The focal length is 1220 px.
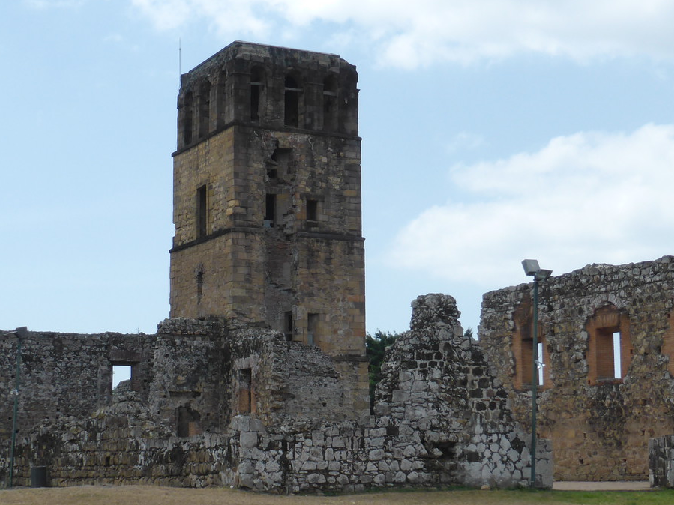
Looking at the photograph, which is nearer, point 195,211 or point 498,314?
point 498,314

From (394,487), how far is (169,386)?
15570mm

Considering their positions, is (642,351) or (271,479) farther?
(642,351)

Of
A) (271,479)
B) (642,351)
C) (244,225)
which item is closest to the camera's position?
(271,479)

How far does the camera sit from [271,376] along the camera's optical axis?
92.2 ft

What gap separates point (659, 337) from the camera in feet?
80.8

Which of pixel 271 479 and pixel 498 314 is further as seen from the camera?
pixel 498 314

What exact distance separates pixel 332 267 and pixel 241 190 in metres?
4.32

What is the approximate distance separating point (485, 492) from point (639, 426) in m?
8.10

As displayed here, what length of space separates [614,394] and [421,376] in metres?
8.17

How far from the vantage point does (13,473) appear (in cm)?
2248

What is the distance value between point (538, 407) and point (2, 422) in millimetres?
13558

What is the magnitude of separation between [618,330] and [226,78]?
21.6 metres

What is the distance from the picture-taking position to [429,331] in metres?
19.2

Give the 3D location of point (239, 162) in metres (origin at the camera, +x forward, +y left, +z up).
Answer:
(42.72, 3.41, 3.12)

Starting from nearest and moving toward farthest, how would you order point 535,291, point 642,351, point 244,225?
point 535,291, point 642,351, point 244,225

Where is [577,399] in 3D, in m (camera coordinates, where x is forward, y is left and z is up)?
(26.47, -5.20, -3.19)

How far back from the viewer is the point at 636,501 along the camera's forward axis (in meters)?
17.0

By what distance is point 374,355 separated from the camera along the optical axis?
178ft

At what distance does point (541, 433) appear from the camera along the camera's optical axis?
27.3 metres

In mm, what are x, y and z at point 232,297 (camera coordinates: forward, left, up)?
(41348, 3566, -1515)

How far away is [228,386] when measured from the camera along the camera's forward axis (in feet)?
109

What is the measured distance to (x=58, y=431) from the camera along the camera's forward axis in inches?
867
